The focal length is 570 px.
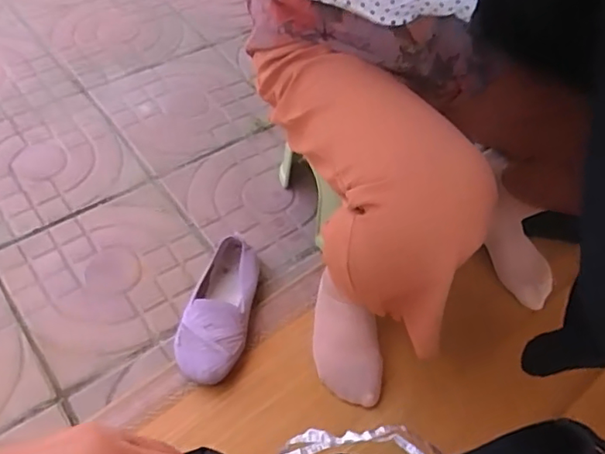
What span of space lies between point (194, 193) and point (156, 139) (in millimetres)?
167

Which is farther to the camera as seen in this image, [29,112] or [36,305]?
[29,112]

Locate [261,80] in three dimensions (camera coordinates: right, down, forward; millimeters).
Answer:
(-53, -190, 762)

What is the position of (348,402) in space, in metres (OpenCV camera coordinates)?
(0.067, 0.256, 0.826)

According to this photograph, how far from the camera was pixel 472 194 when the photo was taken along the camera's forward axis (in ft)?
1.669

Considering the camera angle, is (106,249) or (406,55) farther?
(106,249)

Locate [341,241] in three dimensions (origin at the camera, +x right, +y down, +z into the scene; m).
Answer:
(0.045, 0.017, 0.658)

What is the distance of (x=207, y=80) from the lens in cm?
128.6

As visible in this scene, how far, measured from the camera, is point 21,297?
3.062ft

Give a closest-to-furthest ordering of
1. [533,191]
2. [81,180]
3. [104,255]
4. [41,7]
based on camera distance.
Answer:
[533,191] → [104,255] → [81,180] → [41,7]

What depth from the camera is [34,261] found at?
97.0cm

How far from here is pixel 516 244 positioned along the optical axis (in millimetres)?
923

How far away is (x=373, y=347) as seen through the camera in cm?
85.0

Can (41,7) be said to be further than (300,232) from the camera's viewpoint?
Yes

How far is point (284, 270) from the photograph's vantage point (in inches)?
38.57

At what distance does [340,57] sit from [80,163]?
64.3cm

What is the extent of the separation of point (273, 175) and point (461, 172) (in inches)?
25.13

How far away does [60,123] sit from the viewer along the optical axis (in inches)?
46.86

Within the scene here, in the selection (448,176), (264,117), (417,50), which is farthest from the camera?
(264,117)

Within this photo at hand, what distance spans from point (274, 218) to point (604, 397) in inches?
24.23

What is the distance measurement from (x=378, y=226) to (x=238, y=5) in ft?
3.547

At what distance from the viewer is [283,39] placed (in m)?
0.730

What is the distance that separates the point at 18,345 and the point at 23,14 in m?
0.957
